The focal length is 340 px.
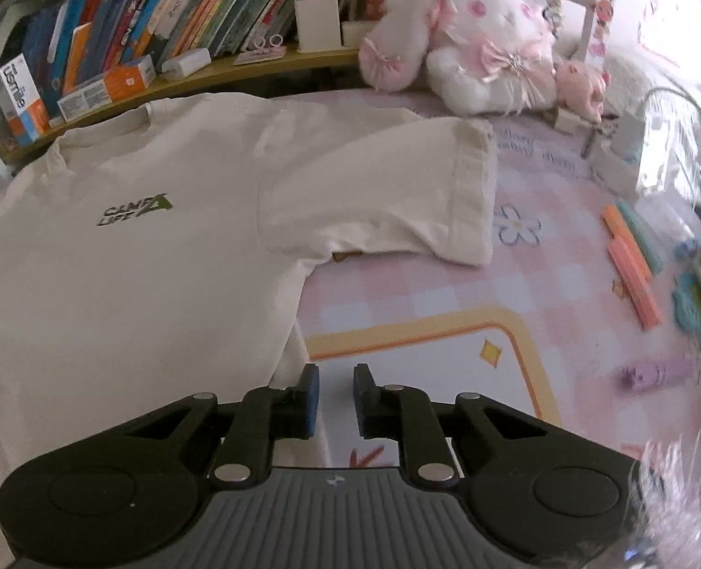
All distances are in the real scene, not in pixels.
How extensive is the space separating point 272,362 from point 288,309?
0.106 feet

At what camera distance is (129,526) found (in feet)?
0.116

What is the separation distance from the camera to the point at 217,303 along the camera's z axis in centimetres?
19.0

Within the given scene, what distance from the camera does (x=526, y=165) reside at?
276 mm

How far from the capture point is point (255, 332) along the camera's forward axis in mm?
177

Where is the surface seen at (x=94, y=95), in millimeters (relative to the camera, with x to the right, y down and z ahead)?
(-342, -261, 322)

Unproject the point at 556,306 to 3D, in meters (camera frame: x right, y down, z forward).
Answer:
(0.129, 0.013, 0.190)

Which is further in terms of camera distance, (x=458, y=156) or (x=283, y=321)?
(x=458, y=156)

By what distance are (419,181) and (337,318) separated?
5.22 inches

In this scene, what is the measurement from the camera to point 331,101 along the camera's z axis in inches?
13.60

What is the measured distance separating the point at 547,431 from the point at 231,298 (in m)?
0.171

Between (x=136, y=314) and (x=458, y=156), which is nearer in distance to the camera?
(x=136, y=314)

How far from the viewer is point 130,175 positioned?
0.277 m

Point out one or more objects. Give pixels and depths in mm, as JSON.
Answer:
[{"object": "small green chest logo", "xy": [136, 211], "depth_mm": 244}, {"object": "cream T-shirt", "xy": [136, 283], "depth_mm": 201}]

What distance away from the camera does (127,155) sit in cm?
28.9

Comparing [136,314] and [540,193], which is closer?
[136,314]

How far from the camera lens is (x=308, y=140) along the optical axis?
0.960 ft

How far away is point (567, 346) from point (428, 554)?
0.181 m
